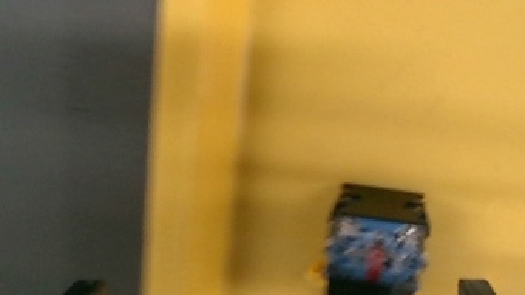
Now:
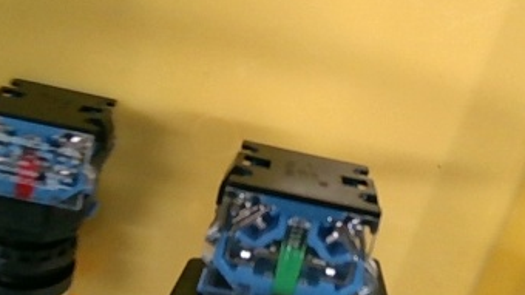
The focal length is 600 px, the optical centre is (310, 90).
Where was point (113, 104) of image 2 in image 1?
[422, 197]
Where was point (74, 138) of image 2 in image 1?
[410, 230]
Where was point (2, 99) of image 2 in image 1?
[348, 202]
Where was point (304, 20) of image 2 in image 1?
out of view
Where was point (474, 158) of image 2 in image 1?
out of view
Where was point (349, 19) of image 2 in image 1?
out of view
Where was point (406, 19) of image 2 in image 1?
out of view
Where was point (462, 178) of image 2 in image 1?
out of view
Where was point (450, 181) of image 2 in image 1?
out of view
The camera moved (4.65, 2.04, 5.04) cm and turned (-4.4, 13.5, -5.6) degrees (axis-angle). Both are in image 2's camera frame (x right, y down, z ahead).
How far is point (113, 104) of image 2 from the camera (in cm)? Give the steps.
Match in image 1: (422, 197)
Lens distortion: small
With the camera's turn undone = (422, 197) rotated by (4.4, -13.5, 5.6) degrees = (271, 152)
Disparity in x = 271 − 113 = 158 px
Pixels from centre = 271 − 310 = -39 px
Depth = (focal length × move right − pixels from centre × move ahead) ÷ disparity = (600 × 4.65 − (-39) × 5.04) ÷ 158 = (2790 − (-196.56)) ÷ 158 = 2986.56 ÷ 158 = 18.9 cm
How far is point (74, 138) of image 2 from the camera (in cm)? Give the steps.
Match in image 1: (410, 230)
Lens distortion: small
With the camera's turn undone = (410, 230) rotated by (4.4, -13.5, 5.6) degrees = (256, 183)
Disparity in x = 256 − 74 = 182 px
Pixels from centre = 256 − 310 = -54 px
Depth = (focal length × move right − pixels from centre × move ahead) ÷ disparity = (600 × 4.65 − (-54) × 5.04) ÷ 182 = (2790 − (-272.16)) ÷ 182 = 3062.16 ÷ 182 = 16.8 cm
